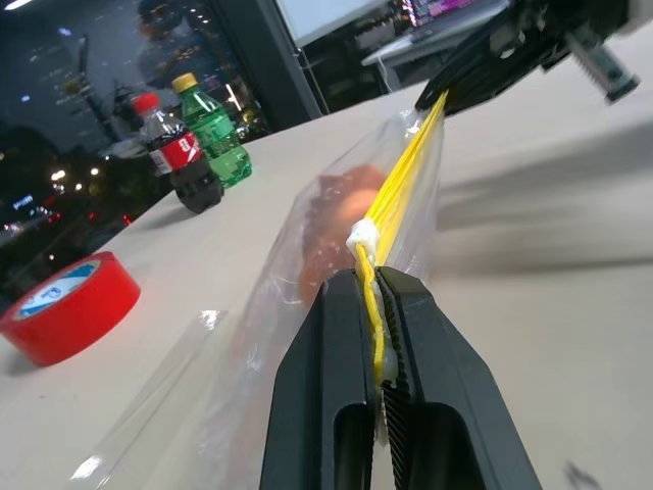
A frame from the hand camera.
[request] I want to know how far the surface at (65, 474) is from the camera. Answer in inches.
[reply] approx. 8.6 in
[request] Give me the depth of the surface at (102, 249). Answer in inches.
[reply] approx. 24.7 in
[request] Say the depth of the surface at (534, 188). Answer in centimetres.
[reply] approx. 24.8 cm
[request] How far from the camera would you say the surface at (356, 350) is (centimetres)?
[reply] approx. 6.7 cm
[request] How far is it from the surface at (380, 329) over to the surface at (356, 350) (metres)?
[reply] approx. 0.010 m
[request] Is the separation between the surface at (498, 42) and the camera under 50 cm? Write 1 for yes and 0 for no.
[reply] 1
